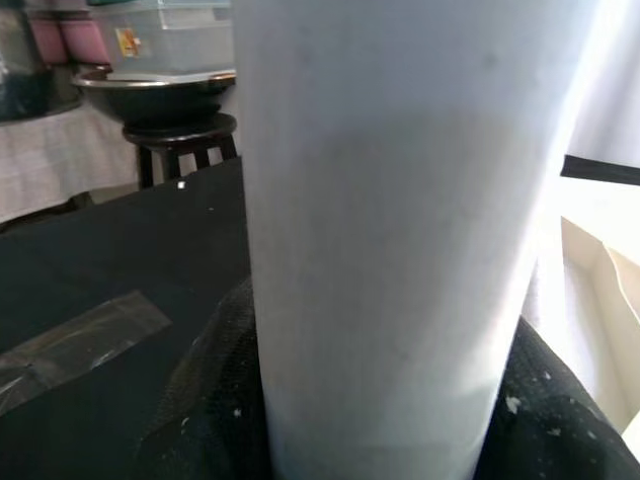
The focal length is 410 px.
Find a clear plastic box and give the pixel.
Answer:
(172, 38)

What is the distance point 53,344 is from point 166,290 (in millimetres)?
77

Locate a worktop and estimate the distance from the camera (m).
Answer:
[107,271], 0.322 m

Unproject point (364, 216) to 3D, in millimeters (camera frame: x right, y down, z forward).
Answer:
(6, -3, 52)

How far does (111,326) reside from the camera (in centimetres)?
27.0

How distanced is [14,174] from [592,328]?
88.3 cm

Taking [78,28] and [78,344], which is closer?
[78,344]

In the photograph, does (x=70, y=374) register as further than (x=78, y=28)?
No

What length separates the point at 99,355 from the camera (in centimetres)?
24.8

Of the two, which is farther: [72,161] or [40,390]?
[72,161]

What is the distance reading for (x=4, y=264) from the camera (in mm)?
331

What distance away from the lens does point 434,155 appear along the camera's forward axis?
4.8 cm

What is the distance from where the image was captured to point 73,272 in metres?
0.321

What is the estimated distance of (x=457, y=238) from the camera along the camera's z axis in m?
0.053

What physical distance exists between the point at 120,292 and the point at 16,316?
65 millimetres

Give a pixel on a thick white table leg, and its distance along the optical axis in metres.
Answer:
(390, 230), 0.052 metres

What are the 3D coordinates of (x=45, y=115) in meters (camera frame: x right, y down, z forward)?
(-0.508, -0.229, 0.750)

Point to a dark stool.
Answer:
(182, 144)

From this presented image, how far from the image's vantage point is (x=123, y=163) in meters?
0.845

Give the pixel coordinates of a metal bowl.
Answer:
(158, 93)

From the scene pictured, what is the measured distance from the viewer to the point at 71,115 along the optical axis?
775 millimetres

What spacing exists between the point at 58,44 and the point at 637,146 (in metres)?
1.018
